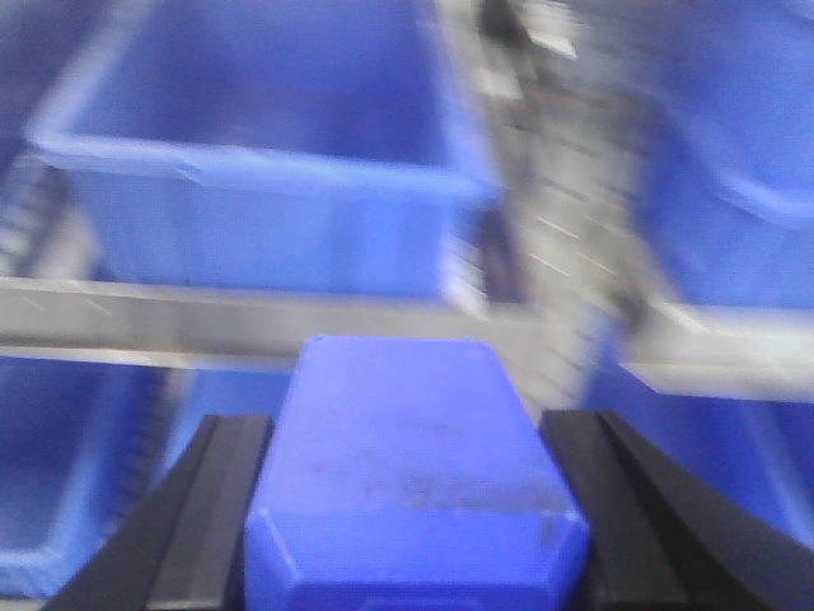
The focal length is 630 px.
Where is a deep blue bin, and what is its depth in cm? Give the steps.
Position in the image: (730, 238)
Edge pixels: (723, 304), (727, 148)
Apparent size = √((727 - 723)² + (304 - 148)²) = 156 px
Real size ≈ 15.4 cm
Depth = focal length × real size / apparent size = 630 × 15.4 / 156 = 62.2 cm
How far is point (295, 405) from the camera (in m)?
0.11
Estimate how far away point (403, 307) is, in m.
0.60
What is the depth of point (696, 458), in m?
1.09
